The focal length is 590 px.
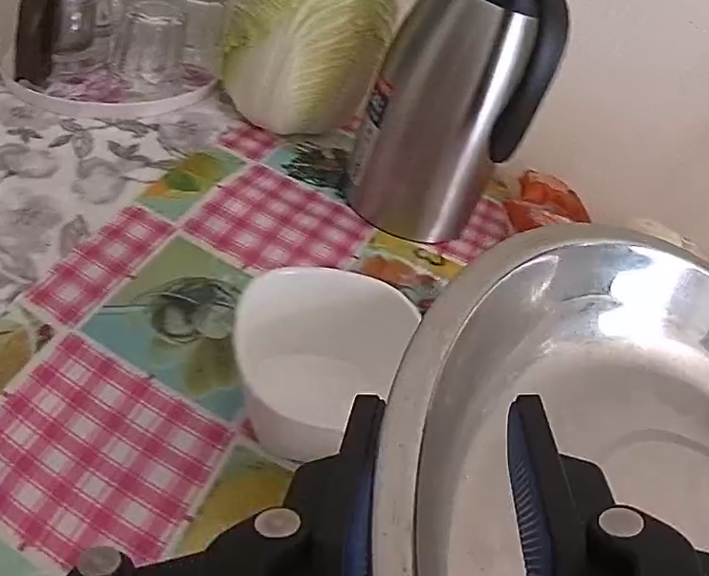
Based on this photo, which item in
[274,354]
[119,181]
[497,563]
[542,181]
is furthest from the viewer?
[542,181]

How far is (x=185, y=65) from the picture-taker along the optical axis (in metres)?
0.554

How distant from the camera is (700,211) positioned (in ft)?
1.939

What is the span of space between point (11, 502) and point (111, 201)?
0.818 feet

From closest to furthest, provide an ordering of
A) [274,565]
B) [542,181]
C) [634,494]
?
[274,565]
[634,494]
[542,181]

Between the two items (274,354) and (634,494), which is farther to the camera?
(274,354)

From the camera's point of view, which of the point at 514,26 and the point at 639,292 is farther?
the point at 514,26

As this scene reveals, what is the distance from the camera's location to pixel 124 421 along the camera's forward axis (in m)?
0.306

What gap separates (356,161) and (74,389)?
0.301 metres

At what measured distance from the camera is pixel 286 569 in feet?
0.244

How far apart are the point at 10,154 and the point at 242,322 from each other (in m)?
0.297

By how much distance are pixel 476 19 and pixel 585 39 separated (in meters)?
0.219

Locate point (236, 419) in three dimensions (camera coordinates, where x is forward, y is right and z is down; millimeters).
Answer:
(329, -69, 75)

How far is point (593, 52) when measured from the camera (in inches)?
21.28

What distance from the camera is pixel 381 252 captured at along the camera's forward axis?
1.561 feet

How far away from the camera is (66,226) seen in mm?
393

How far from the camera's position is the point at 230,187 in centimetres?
47.7

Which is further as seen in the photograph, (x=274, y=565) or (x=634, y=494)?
(x=634, y=494)

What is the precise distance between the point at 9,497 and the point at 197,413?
0.121m

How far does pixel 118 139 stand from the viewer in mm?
488

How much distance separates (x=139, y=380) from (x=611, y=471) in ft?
0.862

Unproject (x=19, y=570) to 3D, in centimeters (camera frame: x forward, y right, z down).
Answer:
(22.6, -16.6, 13.5)

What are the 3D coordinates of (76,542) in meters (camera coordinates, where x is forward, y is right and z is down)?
(0.247, -0.141, 0.124)
